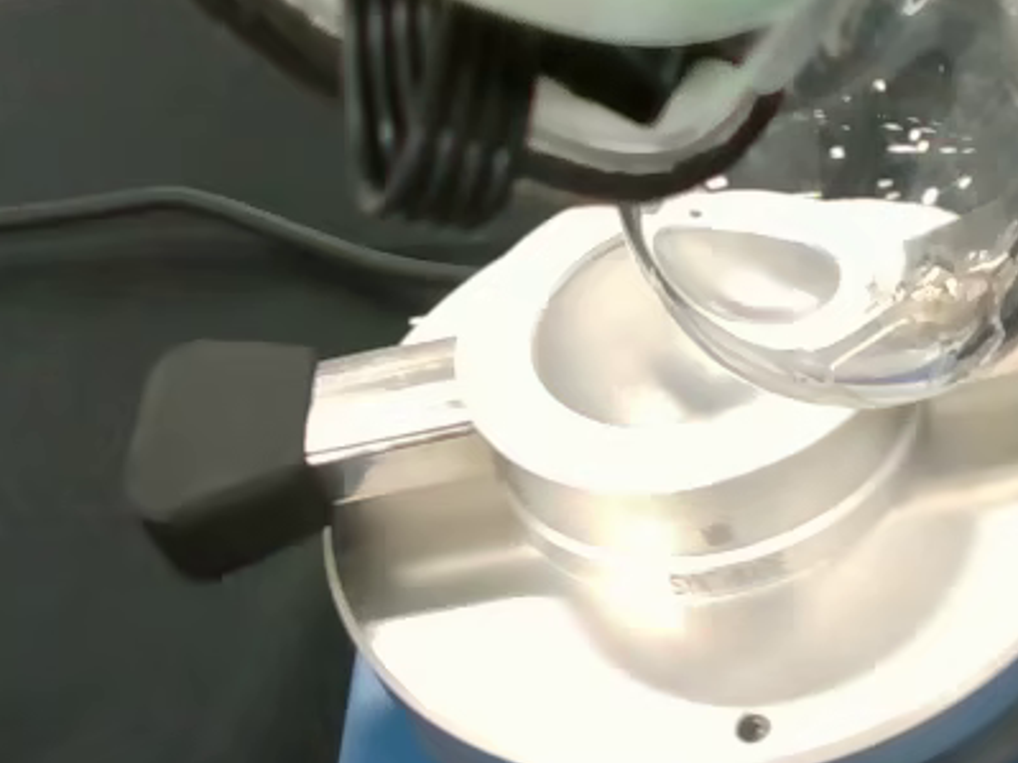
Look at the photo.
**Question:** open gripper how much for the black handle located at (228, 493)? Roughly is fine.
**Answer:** 28 mm

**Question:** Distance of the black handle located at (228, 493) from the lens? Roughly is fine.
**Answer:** 253 mm

